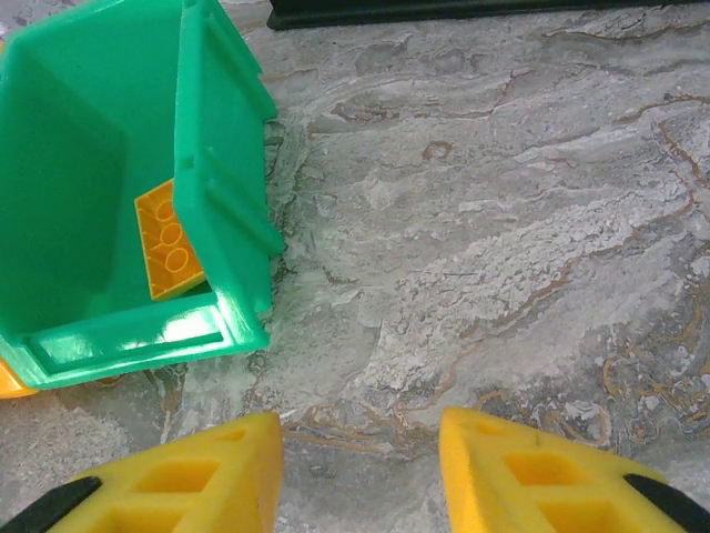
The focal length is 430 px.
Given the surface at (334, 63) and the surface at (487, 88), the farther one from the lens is the surface at (334, 63).
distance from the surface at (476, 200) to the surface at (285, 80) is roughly 15 cm
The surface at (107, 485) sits 6 cm from the camera.
